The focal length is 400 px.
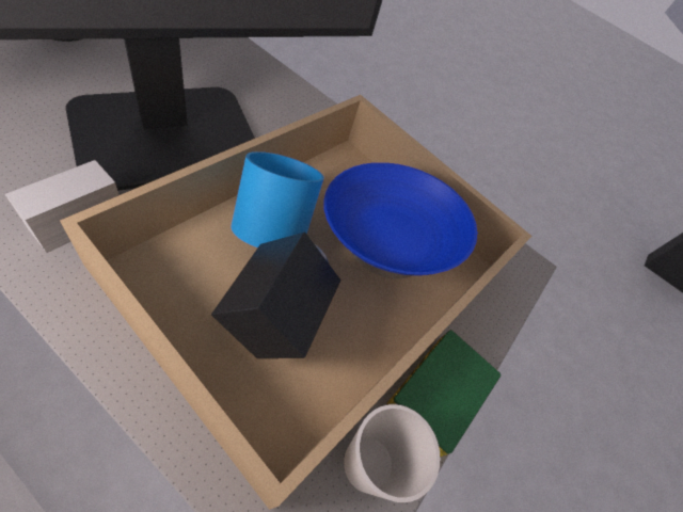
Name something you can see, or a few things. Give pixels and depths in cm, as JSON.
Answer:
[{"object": "sponge", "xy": [448, 388], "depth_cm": 40.6}, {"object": "block", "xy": [61, 201], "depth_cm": 38.8}, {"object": "mug", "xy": [274, 197], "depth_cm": 38.9}, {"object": "monitor", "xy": [159, 73], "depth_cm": 47.1}]

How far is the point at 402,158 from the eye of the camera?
55.9 centimetres

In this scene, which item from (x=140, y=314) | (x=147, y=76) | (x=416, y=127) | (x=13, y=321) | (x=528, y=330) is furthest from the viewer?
(x=416, y=127)

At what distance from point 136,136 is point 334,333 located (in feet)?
1.172

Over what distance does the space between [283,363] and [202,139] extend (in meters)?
0.322

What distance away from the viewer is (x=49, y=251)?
1.359 ft

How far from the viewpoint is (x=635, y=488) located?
1305 millimetres

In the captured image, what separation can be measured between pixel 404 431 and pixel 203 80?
0.569 meters

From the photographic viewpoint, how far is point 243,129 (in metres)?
0.567

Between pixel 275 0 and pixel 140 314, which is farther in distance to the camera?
pixel 275 0

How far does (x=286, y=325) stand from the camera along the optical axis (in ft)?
1.072

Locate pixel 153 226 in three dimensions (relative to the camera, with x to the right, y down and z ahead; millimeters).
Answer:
(-204, -32, 436)

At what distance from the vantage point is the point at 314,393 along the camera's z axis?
0.397 m

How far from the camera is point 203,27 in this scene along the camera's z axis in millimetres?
440

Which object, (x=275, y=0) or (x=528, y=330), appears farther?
(x=528, y=330)

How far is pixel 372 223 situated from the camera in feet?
1.523

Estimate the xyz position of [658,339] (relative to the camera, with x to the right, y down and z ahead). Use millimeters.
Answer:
(1331, 351, 1685)

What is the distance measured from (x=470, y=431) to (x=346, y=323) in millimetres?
1044
